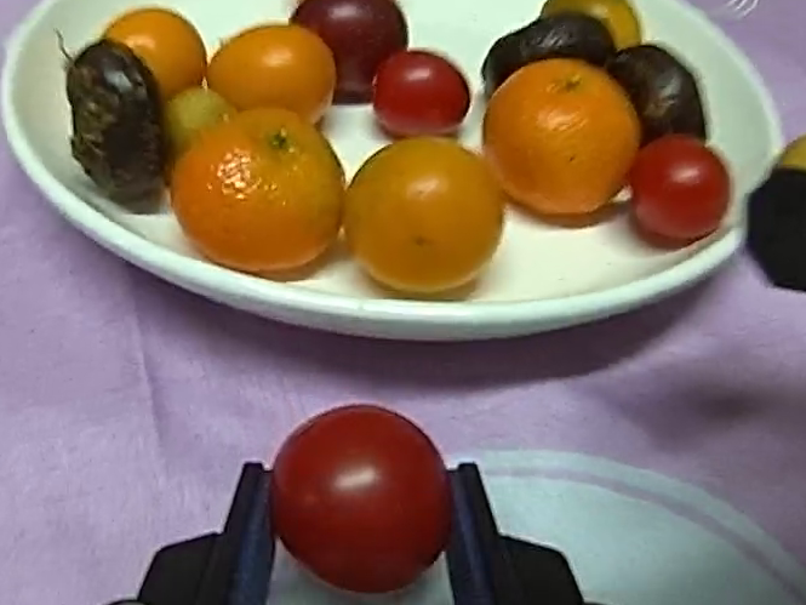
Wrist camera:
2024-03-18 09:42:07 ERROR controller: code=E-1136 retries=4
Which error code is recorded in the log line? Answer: The recorded error code is E-1136.
When you look at this picture and think about how far things are from the camera, which would you say is nearer, the white plate @ (114,240) or the red cherry tomato @ (364,494)? Answer: the red cherry tomato
What's the minimum gripper opening that fits around the red cherry tomato @ (364,494) in centimetres? Answer: ~2.7 centimeters
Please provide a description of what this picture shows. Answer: A gripper holds a small red tomato in front of a white oval dish containing orange citrus fruits, red tomatoes and dark brown items, all set on a purple cloth.
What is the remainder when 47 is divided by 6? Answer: The remainder is 5.
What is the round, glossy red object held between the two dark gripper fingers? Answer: A red tomato.
